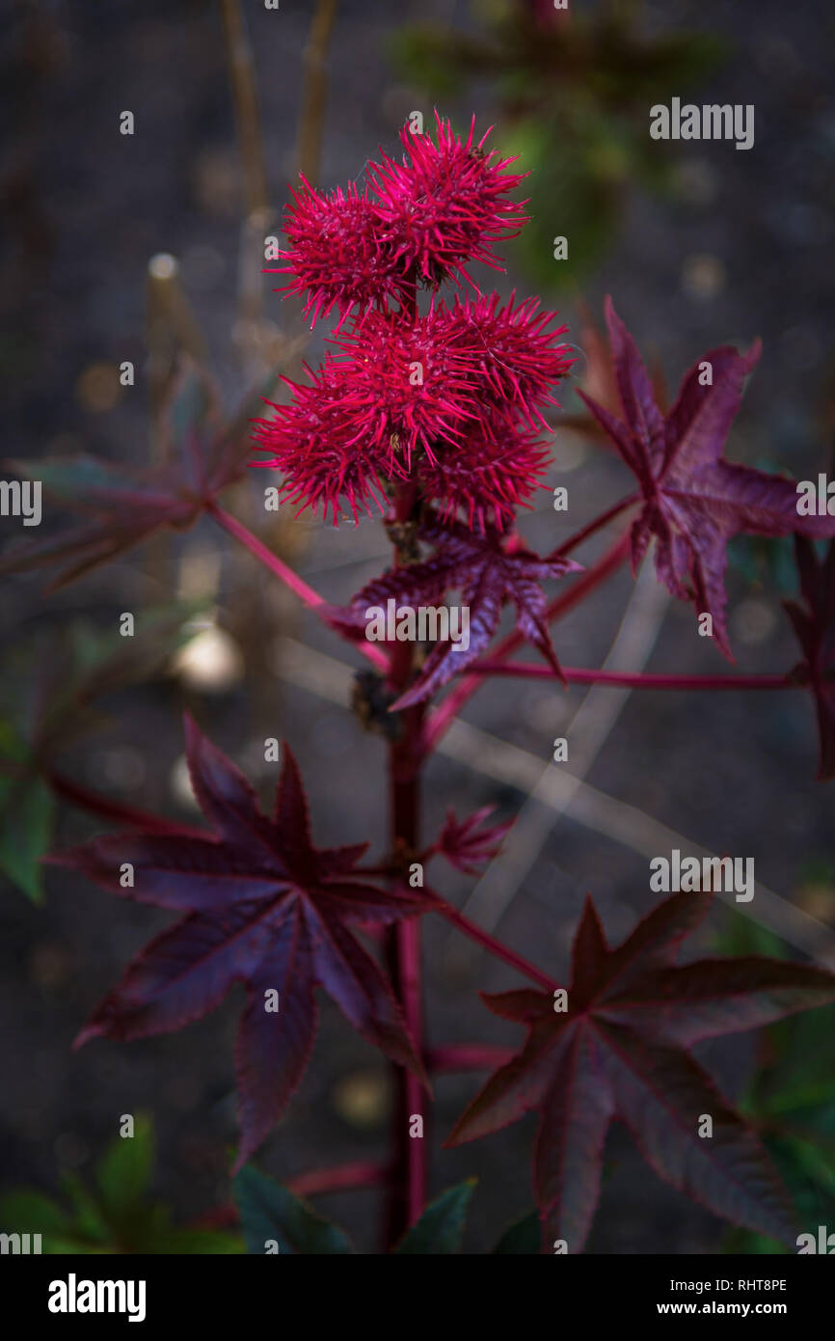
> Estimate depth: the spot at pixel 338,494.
326 mm
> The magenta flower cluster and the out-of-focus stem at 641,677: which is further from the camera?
The out-of-focus stem
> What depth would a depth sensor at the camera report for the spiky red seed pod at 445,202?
314 mm
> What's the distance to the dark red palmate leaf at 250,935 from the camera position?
384 mm
